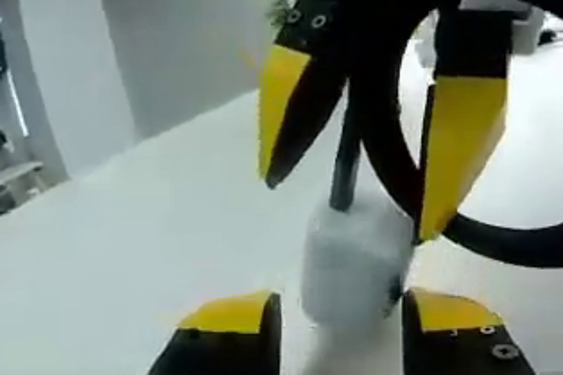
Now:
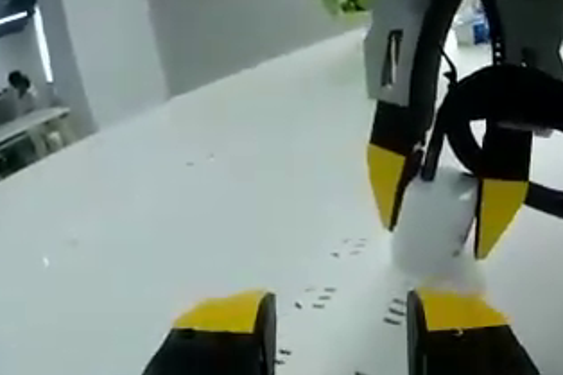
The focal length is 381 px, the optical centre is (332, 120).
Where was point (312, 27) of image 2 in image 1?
hidden
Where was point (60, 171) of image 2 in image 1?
[19, 224]
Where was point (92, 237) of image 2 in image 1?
[33, 290]
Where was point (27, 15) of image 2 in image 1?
[1, 70]
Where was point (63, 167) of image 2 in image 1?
[23, 220]
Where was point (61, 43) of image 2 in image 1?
[32, 96]
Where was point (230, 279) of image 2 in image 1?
[149, 333]
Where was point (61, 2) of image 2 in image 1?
[28, 53]
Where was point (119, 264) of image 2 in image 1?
[51, 318]
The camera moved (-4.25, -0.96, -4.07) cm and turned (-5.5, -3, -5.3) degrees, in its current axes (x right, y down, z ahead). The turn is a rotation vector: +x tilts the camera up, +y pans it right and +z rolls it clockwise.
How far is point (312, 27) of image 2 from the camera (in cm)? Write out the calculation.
Same point in image 1: hidden, so can't triangulate
Depth ≈ 271.7 cm
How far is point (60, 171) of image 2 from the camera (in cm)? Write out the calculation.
Same point in image 1: (19, 224)
Lens distortion: too large to triangulate
Depth ≈ 62.0 cm
